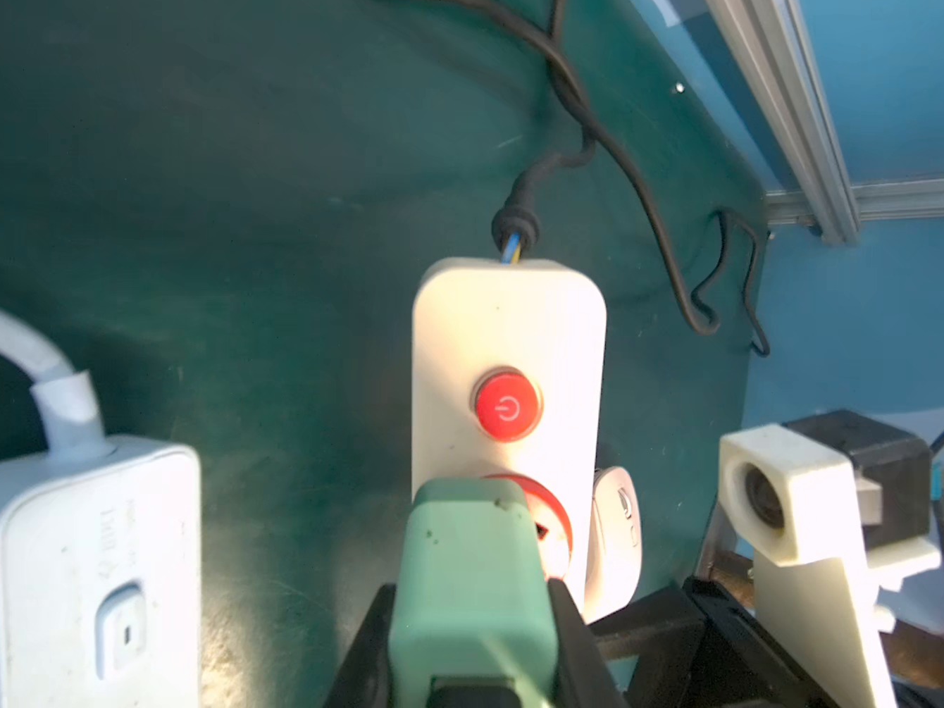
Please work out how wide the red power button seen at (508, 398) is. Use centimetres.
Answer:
1.5 centimetres
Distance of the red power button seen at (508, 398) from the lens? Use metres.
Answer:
0.108 metres
